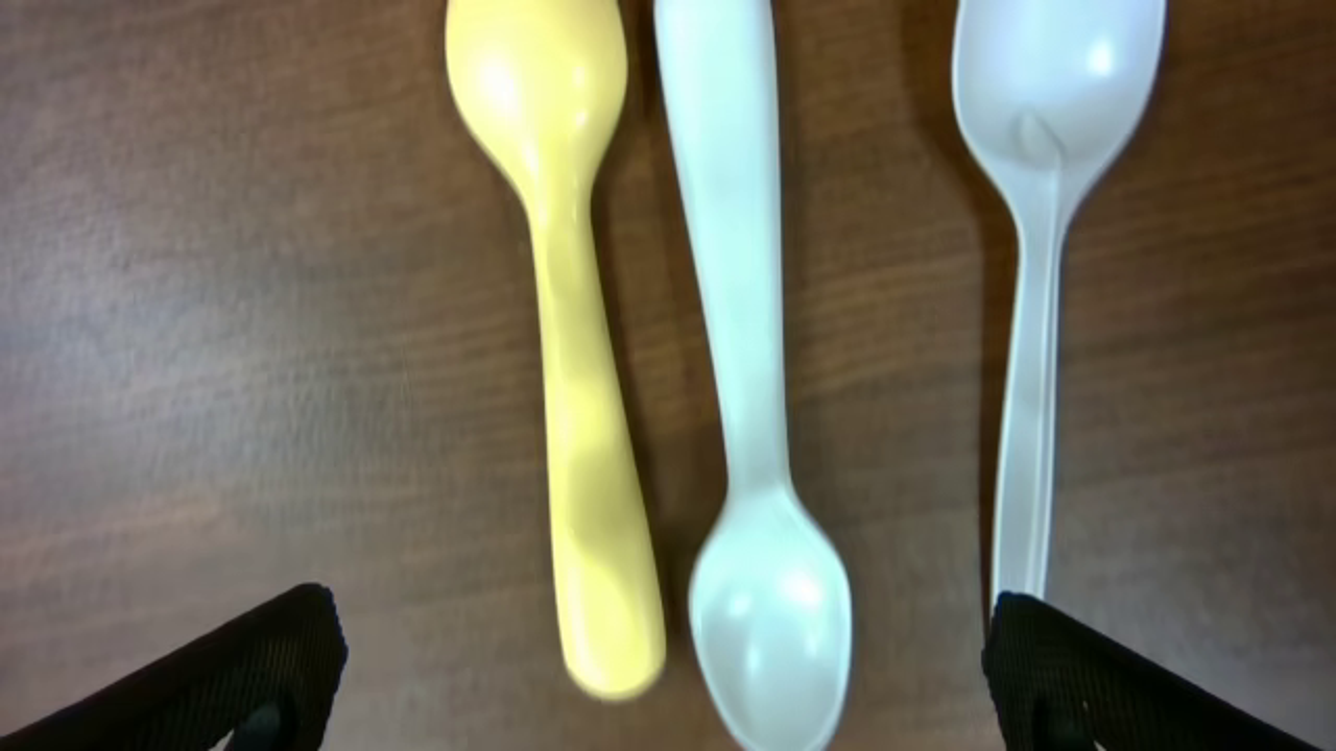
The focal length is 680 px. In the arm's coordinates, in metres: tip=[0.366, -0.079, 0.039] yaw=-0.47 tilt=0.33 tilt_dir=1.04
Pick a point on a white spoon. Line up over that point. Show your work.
White spoon: at (1055, 63)
Where the gripper would land: (657, 513)
Gap right in the picture ≈ 0.072 m
Gap up in the picture ≈ 0.088 m
Picture right, in the arm's axes = (cos(yaw), sin(yaw)) = (cos(-0.47), sin(-0.47)) = (0.892, -0.453)
Picture up, in the arm's axes = (-sin(yaw), cos(yaw)) = (0.453, 0.892)
Move = gap right × picture right + gap up × picture up = 0.072 × (0.892, -0.453) + 0.088 × (0.453, 0.892) = (0.104, 0.046) m
New position = tip + move = (0.366, -0.079) + (0.104, 0.046) = (0.470, -0.033) m
Length of the move = √(0.104² + 0.046²) = 0.114 m
Lined up before moving (within 0.02 m)? 0.114 ≥ 0.02, so no
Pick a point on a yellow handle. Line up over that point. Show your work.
Yellow handle: at (610, 608)
Where the gripper would land: (657, 513)
Gap right in the picture ≈ -0.009 m
Gap up in the picture ≈ -0.017 m
Picture right, in the arm's axes = (cos(yaw), sin(yaw)) = (cos(-0.47), sin(-0.47)) = (0.892, -0.453)
Picture up, in the arm's axes = (-sin(yaw), cos(yaw)) = (0.453, 0.892)
Move = gap right × picture right + gap up × picture up = -0.009 × (0.892, -0.453) + (-0.017) × (0.453, 0.892) = (-0.016, -0.011) m
New position = tip + move = (0.366, -0.079) + (-0.016, -0.011) = (0.350, -0.090) m
Length of the move = √((-0.016)² + (-0.011)²) = 0.019 m
Lined up before moving (within 0.02 m)? 0.019 < 0.02, so yes
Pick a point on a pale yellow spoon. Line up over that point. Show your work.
Pale yellow spoon: at (535, 51)
Where the gripper would land: (657, 513)
Gap right in the picture ≈ -0.022 m
Gap up in the picture ≈ 0.091 m
Picture right, in the arm's axes = (cos(yaw), sin(yaw)) = (cos(-0.47), sin(-0.47)) = (0.892, -0.453)
Picture up, in the arm's axes = (-sin(yaw), cos(yaw)) = (0.453, 0.892)
Move = gap right × picture right + gap up × picture up = -0.022 × (0.892, -0.453) + 0.091 × (0.453, 0.892) = (0.022, 0.091) m
New position = tip + move = (0.366, -0.079) + (0.022, 0.091) = (0.388, 0.012) m
Length of the move = √(0.022² + 0.091²) = 0.094 m
Lined up before moving (within 0.02 m)? 0.094 ≥ 0.02, so no
